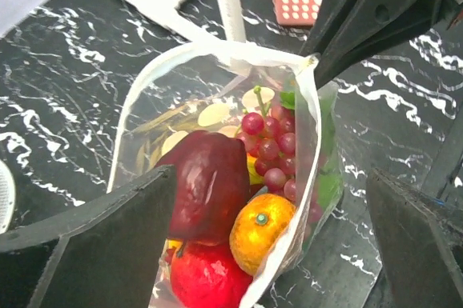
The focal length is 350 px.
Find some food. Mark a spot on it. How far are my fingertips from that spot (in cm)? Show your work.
Where the fingertips would meet: at (269, 174), depth ≈ 14.9 cm
Food: at (265, 215), depth ≈ 22.2 cm
Ahead = object depth - fingertip depth = 22.2 - 14.9 = 7.3 cm
Right of the fingertips ≈ -0.4 cm
Down from the fingertips ≈ 3.5 cm
Straight-line distance = √(ahead² + right² + down²) = √(7.3² + (-0.4)² + 3.5²) = 8.1 cm
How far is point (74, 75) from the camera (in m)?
0.537
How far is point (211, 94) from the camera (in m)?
0.247
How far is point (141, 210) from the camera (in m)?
0.111
